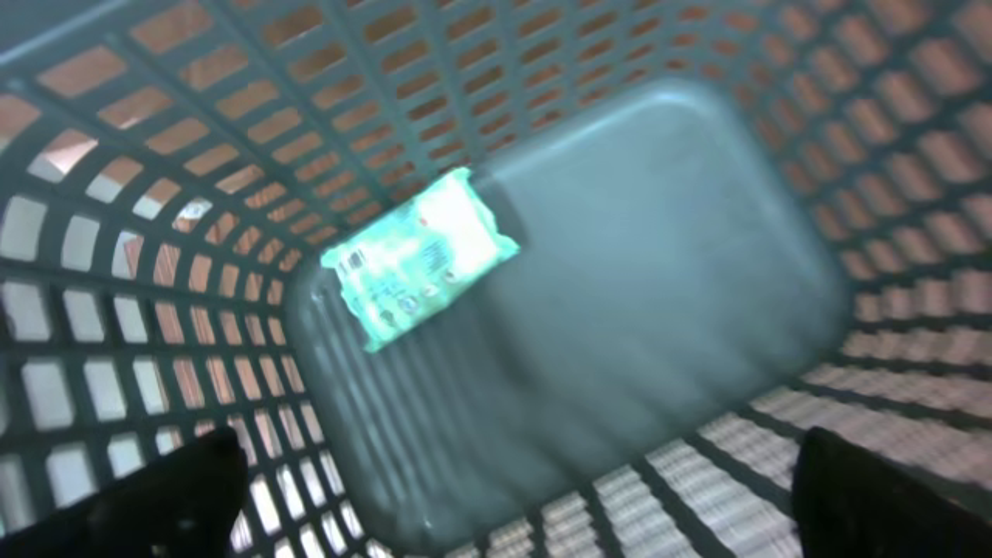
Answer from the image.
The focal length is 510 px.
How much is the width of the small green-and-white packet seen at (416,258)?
The small green-and-white packet seen at (416,258): about 78 mm.
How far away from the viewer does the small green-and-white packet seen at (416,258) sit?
Estimated at 347 mm.
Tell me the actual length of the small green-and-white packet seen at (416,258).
It measures roughly 123 mm.
